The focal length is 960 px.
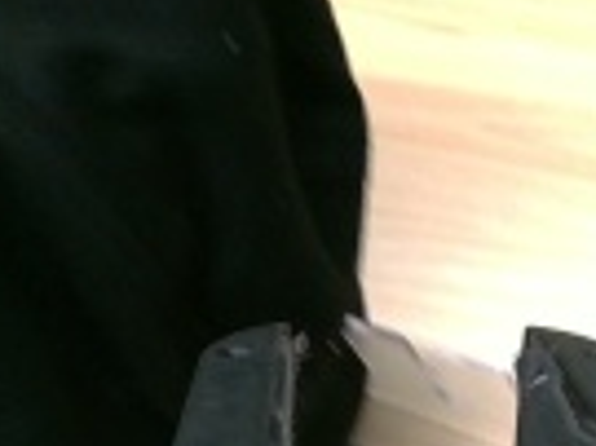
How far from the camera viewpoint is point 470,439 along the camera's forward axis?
364mm

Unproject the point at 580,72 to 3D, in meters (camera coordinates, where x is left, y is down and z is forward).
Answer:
(-0.132, -0.069, 0.457)

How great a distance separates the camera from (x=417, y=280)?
1.383ft

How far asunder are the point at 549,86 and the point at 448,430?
18.0 centimetres

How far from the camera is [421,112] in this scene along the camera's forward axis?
1.571ft

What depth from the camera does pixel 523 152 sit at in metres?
0.442

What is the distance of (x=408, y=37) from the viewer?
1.687 feet

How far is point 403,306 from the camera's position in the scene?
416mm

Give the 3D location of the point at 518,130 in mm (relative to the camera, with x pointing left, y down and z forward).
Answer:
(-103, -42, 451)

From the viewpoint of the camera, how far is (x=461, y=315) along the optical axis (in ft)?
1.324

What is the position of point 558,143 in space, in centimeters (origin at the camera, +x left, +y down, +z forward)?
(-11.8, -3.5, 43.8)

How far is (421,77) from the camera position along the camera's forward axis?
49.4 cm

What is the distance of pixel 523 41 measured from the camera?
48.2 cm
